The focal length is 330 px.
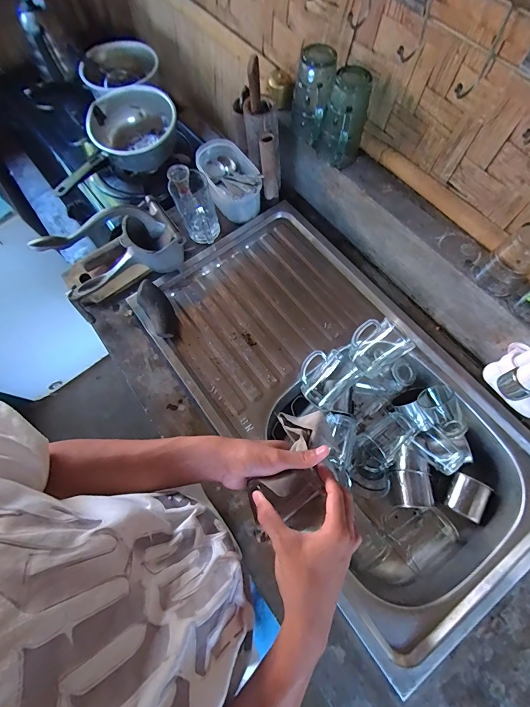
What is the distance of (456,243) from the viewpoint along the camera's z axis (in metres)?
0.541

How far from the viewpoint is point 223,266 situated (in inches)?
27.37

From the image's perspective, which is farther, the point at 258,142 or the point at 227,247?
the point at 227,247

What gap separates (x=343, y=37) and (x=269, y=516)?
0.723m

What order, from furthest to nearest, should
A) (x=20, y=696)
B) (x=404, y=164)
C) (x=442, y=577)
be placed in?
(x=404, y=164) > (x=442, y=577) > (x=20, y=696)

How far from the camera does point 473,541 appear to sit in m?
0.539

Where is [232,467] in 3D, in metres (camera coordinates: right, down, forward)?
(-0.039, 0.136, 0.397)

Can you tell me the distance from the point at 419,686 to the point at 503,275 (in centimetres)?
57.1

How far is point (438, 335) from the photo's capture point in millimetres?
618

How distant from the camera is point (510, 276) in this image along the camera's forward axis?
1.596 feet

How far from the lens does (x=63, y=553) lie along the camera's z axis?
228 mm

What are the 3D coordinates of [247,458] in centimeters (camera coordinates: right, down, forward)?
(-2.1, 12.4, 39.3)

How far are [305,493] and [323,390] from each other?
0.262 meters

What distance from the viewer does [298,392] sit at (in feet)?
2.130

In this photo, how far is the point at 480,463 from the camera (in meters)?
0.586

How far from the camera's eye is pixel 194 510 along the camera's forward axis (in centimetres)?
38.4

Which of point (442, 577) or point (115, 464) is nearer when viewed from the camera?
point (115, 464)

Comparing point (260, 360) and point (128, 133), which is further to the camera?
point (128, 133)

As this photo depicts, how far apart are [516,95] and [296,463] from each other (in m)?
0.532

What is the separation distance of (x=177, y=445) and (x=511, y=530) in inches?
19.99

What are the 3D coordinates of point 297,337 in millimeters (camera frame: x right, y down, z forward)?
(61, -29, 626)

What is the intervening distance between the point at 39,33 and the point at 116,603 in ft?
3.846

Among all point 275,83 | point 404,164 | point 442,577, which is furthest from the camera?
point 275,83
